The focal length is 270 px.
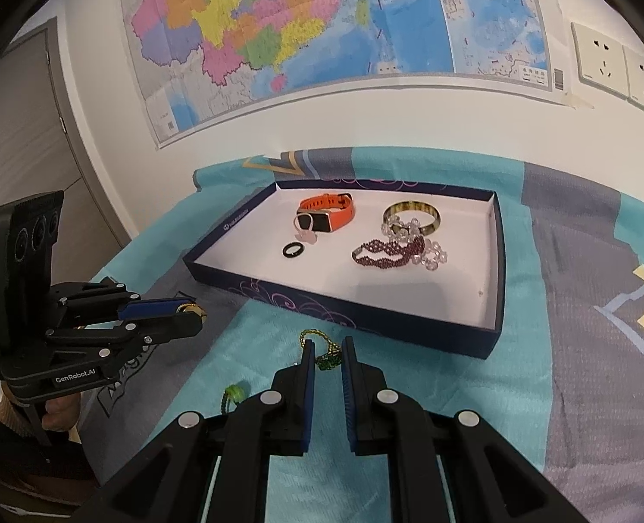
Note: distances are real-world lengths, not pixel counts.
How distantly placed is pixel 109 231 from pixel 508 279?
159.4 cm

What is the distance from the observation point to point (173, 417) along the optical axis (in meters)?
0.15

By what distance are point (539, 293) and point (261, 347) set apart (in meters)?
0.23

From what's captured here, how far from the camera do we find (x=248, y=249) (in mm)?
298

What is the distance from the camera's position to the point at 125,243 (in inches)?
46.52

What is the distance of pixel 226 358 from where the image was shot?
0.618 feet

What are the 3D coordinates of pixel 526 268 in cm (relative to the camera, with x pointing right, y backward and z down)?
(18.1, -18.2, 0.2)

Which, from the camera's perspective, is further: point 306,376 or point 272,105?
point 272,105

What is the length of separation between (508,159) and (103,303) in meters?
0.46

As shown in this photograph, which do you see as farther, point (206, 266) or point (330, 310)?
point (206, 266)

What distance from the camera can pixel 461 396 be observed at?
4.88 inches

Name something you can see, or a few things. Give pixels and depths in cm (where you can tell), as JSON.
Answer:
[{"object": "gold-and-green cord charm", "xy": [328, 358]}, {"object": "green knotted charm", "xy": [232, 393], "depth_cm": 15.0}]

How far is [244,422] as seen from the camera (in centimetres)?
6.3

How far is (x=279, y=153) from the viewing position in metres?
0.46

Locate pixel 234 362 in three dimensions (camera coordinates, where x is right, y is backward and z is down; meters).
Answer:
(-0.067, -0.184, 0.077)

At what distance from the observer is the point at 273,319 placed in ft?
0.69

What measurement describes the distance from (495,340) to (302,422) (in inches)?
4.64

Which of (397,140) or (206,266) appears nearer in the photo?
(206,266)
